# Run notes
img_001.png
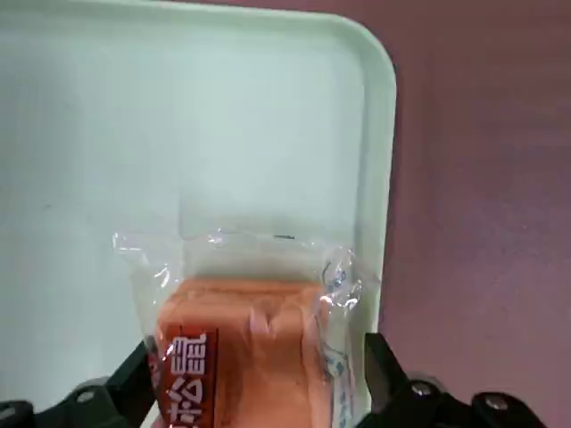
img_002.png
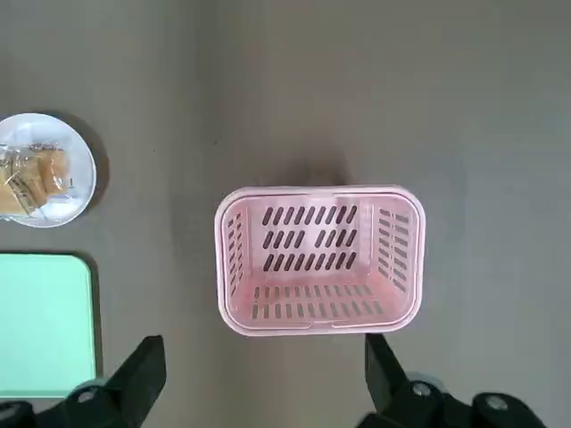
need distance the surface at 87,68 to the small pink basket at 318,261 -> Around 0.499 metres, point to point.
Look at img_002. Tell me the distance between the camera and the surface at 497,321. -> That's 0.636 metres.
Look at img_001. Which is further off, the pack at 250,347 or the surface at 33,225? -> The surface at 33,225 is further.
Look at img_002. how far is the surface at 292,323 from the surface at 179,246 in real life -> Estimated: 0.251 metres.
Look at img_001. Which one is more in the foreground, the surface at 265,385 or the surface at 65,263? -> I'd say the surface at 265,385.
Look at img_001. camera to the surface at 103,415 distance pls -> It's roughly 0.086 metres from the lens.
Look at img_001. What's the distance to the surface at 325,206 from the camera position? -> Its depth is about 0.179 metres.
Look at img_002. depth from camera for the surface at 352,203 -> 0.598 metres or so.
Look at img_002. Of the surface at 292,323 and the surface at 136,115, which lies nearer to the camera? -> The surface at 292,323 is in front.
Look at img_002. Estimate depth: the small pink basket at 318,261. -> I'd estimate 0.610 metres.
